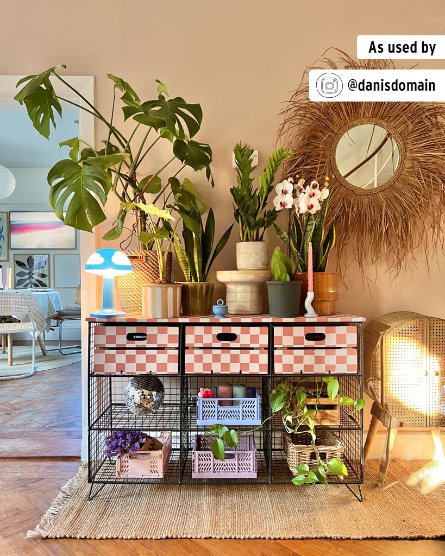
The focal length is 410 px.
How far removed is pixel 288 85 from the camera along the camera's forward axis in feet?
7.43

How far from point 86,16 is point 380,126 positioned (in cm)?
171

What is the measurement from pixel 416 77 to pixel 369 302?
125 cm

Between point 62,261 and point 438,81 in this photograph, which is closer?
point 438,81

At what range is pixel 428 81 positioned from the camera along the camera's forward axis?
7.29ft

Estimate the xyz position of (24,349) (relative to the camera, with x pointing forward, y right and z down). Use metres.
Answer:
(5.55, -2.68, 0.97)

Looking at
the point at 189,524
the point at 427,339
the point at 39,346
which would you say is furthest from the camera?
the point at 39,346

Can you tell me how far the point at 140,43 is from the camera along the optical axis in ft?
7.40

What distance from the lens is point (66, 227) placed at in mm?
6387

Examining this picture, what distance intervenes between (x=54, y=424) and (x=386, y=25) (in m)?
3.18

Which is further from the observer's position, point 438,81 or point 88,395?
point 438,81

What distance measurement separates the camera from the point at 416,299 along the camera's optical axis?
2311 millimetres

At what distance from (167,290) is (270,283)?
47cm

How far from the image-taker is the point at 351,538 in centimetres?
157

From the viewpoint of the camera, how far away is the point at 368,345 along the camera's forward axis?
7.05 ft

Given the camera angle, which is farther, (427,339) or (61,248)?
(61,248)

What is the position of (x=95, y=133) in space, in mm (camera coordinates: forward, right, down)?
(2264, -698, -799)

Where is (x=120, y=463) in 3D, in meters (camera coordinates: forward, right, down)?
(1.87, -0.46, 0.85)

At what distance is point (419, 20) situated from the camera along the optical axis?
2252 millimetres

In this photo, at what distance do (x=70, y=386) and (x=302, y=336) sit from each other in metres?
2.69

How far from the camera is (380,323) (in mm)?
2158

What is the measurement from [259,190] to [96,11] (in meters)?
1.38

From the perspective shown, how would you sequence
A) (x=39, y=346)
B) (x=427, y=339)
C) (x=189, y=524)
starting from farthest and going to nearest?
(x=39, y=346)
(x=427, y=339)
(x=189, y=524)
